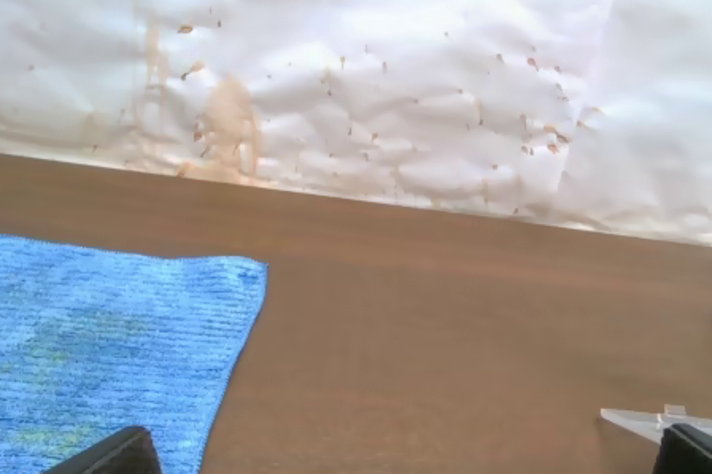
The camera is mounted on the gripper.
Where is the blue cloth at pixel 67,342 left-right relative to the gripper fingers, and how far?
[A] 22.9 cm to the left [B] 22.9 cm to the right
A
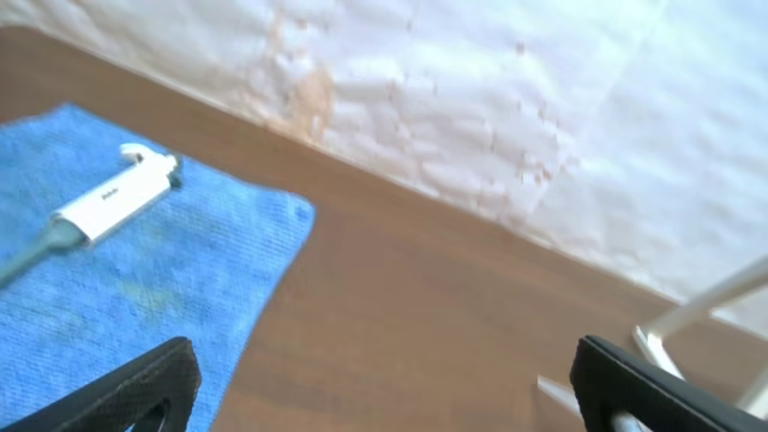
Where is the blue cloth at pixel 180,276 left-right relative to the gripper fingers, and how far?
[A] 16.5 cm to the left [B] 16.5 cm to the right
A
